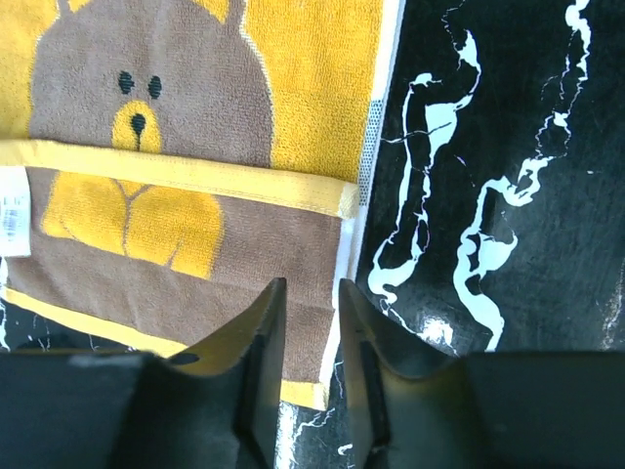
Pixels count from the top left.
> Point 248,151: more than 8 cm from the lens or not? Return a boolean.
true
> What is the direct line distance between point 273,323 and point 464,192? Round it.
approximately 11 cm
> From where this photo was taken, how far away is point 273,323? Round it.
approximately 10 cm
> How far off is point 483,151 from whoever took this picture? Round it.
approximately 16 cm
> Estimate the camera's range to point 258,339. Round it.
approximately 9 cm
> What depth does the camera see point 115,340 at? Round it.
approximately 25 cm
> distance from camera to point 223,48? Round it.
approximately 18 cm
